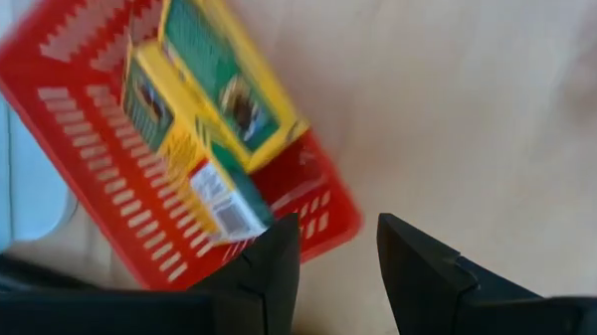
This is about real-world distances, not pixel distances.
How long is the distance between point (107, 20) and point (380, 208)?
168 millimetres

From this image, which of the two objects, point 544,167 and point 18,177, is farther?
point 18,177

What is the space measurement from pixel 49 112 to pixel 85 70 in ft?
0.093

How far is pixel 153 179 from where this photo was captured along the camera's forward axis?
18.8 cm

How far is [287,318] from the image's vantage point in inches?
3.16

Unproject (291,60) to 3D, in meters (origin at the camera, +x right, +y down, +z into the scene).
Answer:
(-0.004, -0.059, 0.178)

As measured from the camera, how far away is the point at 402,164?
176 millimetres

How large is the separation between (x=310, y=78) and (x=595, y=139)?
146 millimetres

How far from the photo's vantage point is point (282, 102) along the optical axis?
118 millimetres

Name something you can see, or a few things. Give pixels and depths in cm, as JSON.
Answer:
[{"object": "red basket", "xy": [77, 139], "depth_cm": 16.6}, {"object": "yellow-green packet", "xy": [211, 119], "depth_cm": 13.1}]

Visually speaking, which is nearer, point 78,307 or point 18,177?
point 78,307

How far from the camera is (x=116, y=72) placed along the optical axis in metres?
0.182

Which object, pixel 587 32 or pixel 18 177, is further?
pixel 18 177

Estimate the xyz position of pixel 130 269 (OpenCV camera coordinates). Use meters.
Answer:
(-0.082, 0.050, 0.159)

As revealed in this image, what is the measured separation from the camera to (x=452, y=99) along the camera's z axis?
0.537 feet

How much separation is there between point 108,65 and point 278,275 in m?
0.166

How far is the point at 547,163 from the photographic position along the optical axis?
0.523ft

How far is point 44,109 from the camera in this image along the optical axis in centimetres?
15.9
